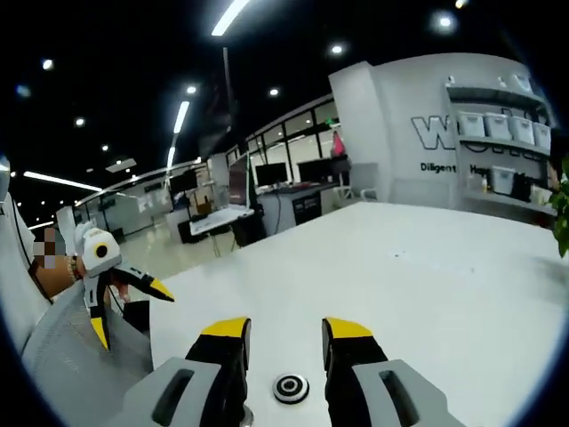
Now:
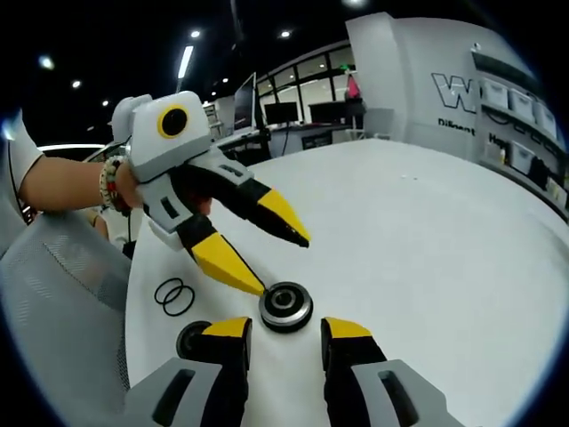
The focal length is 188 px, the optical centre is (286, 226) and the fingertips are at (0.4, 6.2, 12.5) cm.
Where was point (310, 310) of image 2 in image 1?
[308, 388]
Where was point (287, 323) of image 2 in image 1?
[293, 399]
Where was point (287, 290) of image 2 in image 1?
[291, 379]
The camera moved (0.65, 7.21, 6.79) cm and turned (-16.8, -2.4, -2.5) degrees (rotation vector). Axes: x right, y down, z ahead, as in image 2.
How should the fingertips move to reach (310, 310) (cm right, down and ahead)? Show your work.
Match in image 1: (308, 388)
Lens distortion: too large to triangulate
Depth ~ 13.4 cm
Right of the camera ~ 1.8 cm
Down from the camera ~ 6.4 cm
Offset = (right, down, depth) - fingertips = (1.8, 6.4, 13.4) - (0.4, 6.2, 12.5) = (1.4, 0.2, 0.9) cm
Is that point where the fingertips would close? maybe
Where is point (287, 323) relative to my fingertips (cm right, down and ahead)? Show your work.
Match in image 1: (293, 399)
Lens distortion: too large to triangulate
Depth ~ 12.4 cm
Right of the camera ~ 0.1 cm
Down from the camera ~ 7.0 cm
Offset = (right, down, depth) - fingertips = (0.1, 7.0, 12.4) - (0.4, 6.2, 12.5) = (-0.3, 0.8, -0.1) cm
Is that point where the fingertips would close? yes
